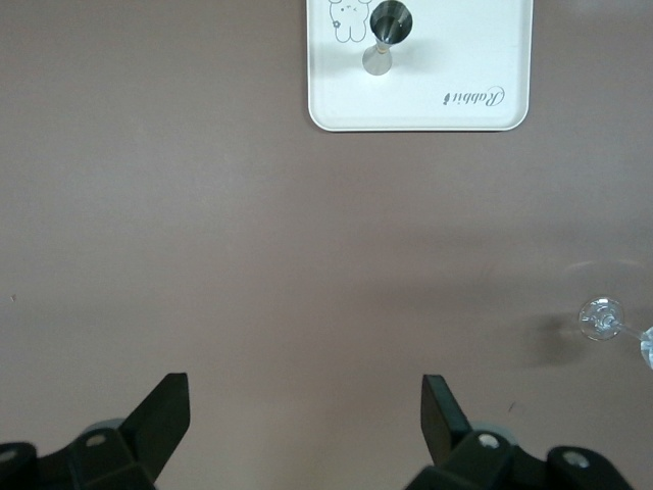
wrist view, how much up or down to line the jaws with the jigger?
Up 29.1 centimetres.
How far forward is the jigger, measured from the fingertips along where the gripper points?
29.7 centimetres.
Tell me the sideways distance I'd have to cover to line up with the jigger.
Right 7.8 centimetres.
